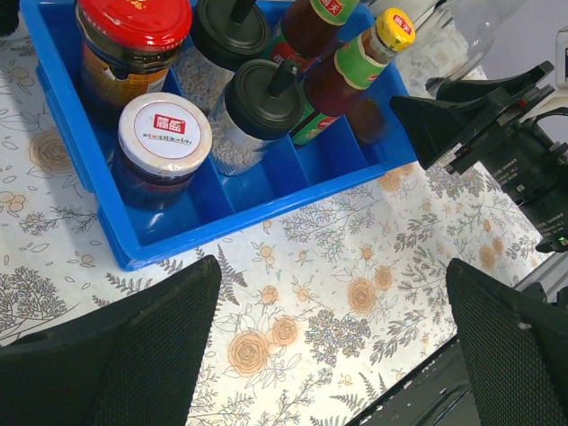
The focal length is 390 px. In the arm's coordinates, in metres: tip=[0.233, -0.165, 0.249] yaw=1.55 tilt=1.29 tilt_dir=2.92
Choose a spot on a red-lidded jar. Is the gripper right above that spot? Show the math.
Red-lidded jar: pixel (132, 25)
Going straight down, the gripper lands at: (182, 316)
Error right in the image ≈ -0.085 m
Error up in the image ≈ 0.154 m
Image right, in the arm's axes = (cos(yaw), sin(yaw)) = (cos(1.55), sin(1.55)) = (0.021, 1.000)
Image up, in the arm's axes = (-sin(yaw), cos(yaw)) = (-1.000, 0.021)
Move = error right × image right + error up × image up = -0.085 × (0.021, 1.000) + 0.154 × (-1.000, 0.021) = (-0.156, -0.082) m
Target = tip + move = (0.233, -0.165) + (-0.156, -0.082) = (0.077, -0.247) m
Length of the move = √((-0.156)² + (-0.082)²) = 0.176 m
Lined up (within 0.02 m)? 0.176 ≥ 0.02, so no
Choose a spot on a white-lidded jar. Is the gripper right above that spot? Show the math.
White-lidded jar: pixel (164, 128)
Going straight down, the gripper lands at: (182, 316)
Error right in the image ≈ -0.052 m
Error up in the image ≈ 0.115 m
Image right, in the arm's axes = (cos(yaw), sin(yaw)) = (cos(1.55), sin(1.55)) = (0.021, 1.000)
Image up, in the arm's axes = (-sin(yaw), cos(yaw)) = (-1.000, 0.021)
Move = error right × image right + error up × image up = -0.052 × (0.021, 1.000) + 0.115 × (-1.000, 0.021) = (-0.116, -0.050) m
Target = tip + move = (0.233, -0.165) + (-0.116, -0.050) = (0.117, -0.215) m
Length of the move = √((-0.116)² + (-0.050)²) = 0.126 m
Lined up (within 0.02 m)? 0.126 ≥ 0.02, so no
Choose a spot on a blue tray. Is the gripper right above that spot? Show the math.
Blue tray: pixel (299, 176)
Going straight down, the gripper lands at: (182, 316)
Error right in the image ≈ 0.078 m
Error up in the image ≈ 0.133 m
Image right, in the arm's axes = (cos(yaw), sin(yaw)) = (cos(1.55), sin(1.55)) = (0.021, 1.000)
Image up, in the arm's axes = (-sin(yaw), cos(yaw)) = (-1.000, 0.021)
Move = error right × image right + error up × image up = 0.078 × (0.021, 1.000) + 0.133 × (-1.000, 0.021) = (-0.131, 0.081) m
Target = tip + move = (0.233, -0.165) + (-0.131, 0.081) = (0.102, -0.084) m
Length of the move = √((-0.131)² + 0.081²) = 0.154 m
Lined up (within 0.02 m)? 0.154 ≥ 0.02, so no
